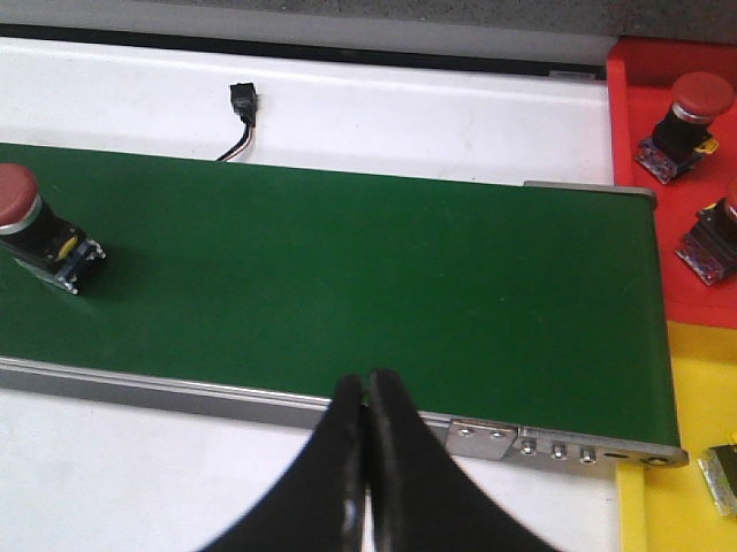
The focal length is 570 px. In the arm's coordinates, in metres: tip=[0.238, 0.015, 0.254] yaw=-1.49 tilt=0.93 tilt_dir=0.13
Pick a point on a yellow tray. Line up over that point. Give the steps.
Yellow tray: pixel (669, 512)
Spot straight below the gripper: (405, 534)
Offset right in the picture ~ 0.144 m
Offset up in the picture ~ 0.016 m
Picture right, in the arm's axes = (cos(yaw), sin(yaw)) = (cos(-1.49), sin(-1.49)) = (0.081, -0.997)
Picture up, in the arm's axes = (-sin(yaw), cos(yaw)) = (0.997, 0.081)
Move = offset right * picture right + offset up * picture up = 0.144 * (0.081, -0.997) + 0.016 * (0.997, 0.081) = (0.028, -0.142) m
Goal = tip + move = (0.238, 0.015) + (0.028, -0.142) = (0.266, -0.127) m
Distance to move = sqrt(0.028**2 + (-0.142)**2) = 0.145 m
Lined up to begin with (within 0.02 m)? 0.145 >= 0.02, so no
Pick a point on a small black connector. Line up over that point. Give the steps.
Small black connector: pixel (244, 100)
Spot straight below the gripper: (405, 534)
Offset right in the picture ~ -0.121 m
Offset up in the picture ~ 0.336 m
Picture right, in the arm's axes = (cos(yaw), sin(yaw)) = (cos(-1.49), sin(-1.49)) = (0.081, -0.997)
Picture up, in the arm's axes = (-sin(yaw), cos(yaw)) = (0.997, 0.081)
Move = offset right * picture right + offset up * picture up = -0.121 * (0.081, -0.997) + 0.336 * (0.997, 0.081) = (0.325, 0.148) m
Goal = tip + move = (0.238, 0.015) + (0.325, 0.148) = (0.563, 0.163) m
Distance to move = sqrt(0.325**2 + 0.148**2) = 0.357 m
Lined up to begin with (within 0.02 m)? 0.357 >= 0.02, so no
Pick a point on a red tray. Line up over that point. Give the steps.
Red tray: pixel (643, 66)
Spot straight below the gripper: (405, 534)
Offset right in the picture ~ 0.202 m
Offset up in the picture ~ 0.340 m
Picture right, in the arm's axes = (cos(yaw), sin(yaw)) = (cos(-1.49), sin(-1.49)) = (0.081, -0.997)
Picture up, in the arm's axes = (-sin(yaw), cos(yaw)) = (0.997, 0.081)
Move = offset right * picture right + offset up * picture up = 0.202 * (0.081, -0.997) + 0.340 * (0.997, 0.081) = (0.355, -0.174) m
Goal = tip + move = (0.238, 0.015) + (0.355, -0.174) = (0.593, -0.159) m
Distance to move = sqrt(0.355**2 + (-0.174)**2) = 0.395 m
Lined up to begin with (within 0.02 m)? 0.395 >= 0.02, so no
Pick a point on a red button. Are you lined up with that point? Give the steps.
Red button: pixel (19, 186)
Spot straight below the gripper: (405, 534)
Offset right in the picture ~ -0.182 m
Offset up in the picture ~ 0.148 m
Picture right, in the arm's axes = (cos(yaw), sin(yaw)) = (cos(-1.49), sin(-1.49)) = (0.081, -0.997)
Picture up, in the arm's axes = (-sin(yaw), cos(yaw)) = (0.997, 0.081)
Move = offset right * picture right + offset up * picture up = -0.182 * (0.081, -0.997) + 0.148 * (0.997, 0.081) = (0.133, 0.193) m
Goal = tip + move = (0.238, 0.015) + (0.133, 0.193) = (0.371, 0.208) m
Distance to move = sqrt(0.133**2 + 0.193**2) = 0.234 m
Lined up (within 0.02 m)? 0.234 >= 0.02, so no
